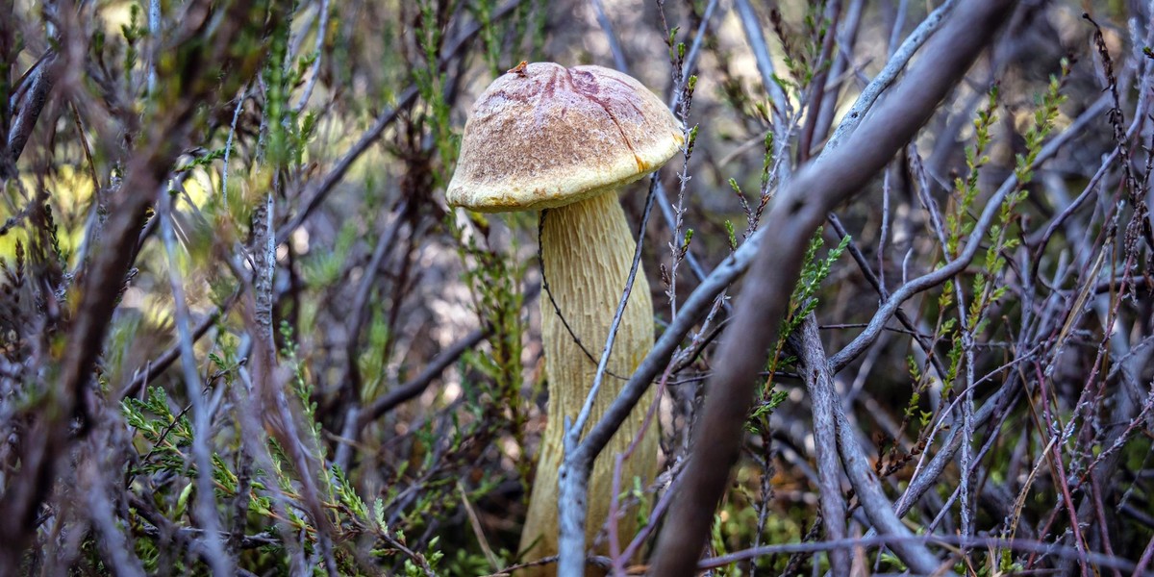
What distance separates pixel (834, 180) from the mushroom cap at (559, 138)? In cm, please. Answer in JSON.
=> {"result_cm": 10.6}
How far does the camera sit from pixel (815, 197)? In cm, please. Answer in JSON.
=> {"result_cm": 17.0}
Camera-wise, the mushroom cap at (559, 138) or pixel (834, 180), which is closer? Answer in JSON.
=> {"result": "pixel (834, 180)"}
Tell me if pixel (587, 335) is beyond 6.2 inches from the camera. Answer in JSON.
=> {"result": true}
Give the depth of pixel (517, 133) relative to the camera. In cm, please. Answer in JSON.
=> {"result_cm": 25.9}
